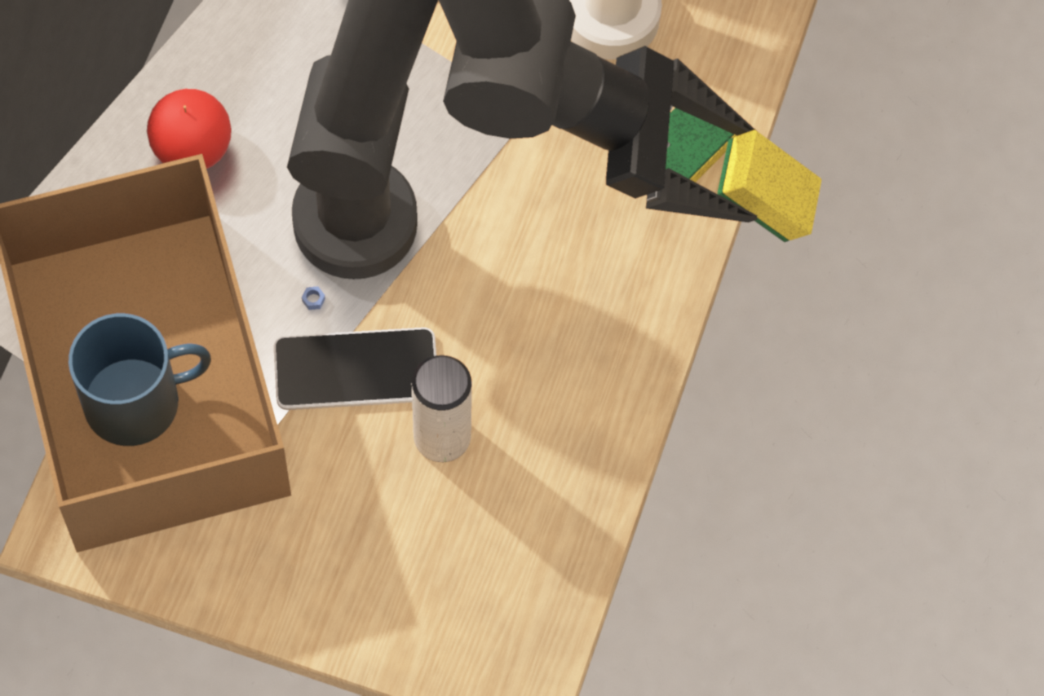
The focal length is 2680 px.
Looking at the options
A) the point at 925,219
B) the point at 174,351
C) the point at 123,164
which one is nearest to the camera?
the point at 174,351

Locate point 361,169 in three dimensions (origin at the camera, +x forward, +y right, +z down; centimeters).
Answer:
(234.2, -14.0, -15.6)

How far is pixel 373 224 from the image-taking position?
8.189ft

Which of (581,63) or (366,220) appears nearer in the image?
(581,63)

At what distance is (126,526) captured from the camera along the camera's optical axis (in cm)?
239.7

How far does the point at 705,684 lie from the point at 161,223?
42.57 inches

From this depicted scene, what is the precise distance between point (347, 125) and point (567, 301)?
336mm

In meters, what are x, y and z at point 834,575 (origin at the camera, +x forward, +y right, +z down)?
(3.355, 0.391, 0.285)

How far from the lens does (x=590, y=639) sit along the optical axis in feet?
7.881

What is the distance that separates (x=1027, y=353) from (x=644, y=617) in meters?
0.621

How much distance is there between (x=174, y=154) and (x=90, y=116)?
966 millimetres

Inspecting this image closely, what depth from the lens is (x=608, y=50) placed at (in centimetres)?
262.1

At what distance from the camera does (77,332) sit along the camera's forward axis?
8.218ft

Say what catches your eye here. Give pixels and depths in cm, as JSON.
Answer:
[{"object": "sponge", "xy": [770, 186], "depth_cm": 231.6}, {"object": "mug", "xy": [129, 378], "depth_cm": 248.3}]

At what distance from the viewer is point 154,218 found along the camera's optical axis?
8.300 ft

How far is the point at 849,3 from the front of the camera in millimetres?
3688

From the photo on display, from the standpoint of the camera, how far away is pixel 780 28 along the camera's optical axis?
2660 millimetres

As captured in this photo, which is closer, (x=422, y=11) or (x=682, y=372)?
(x=422, y=11)
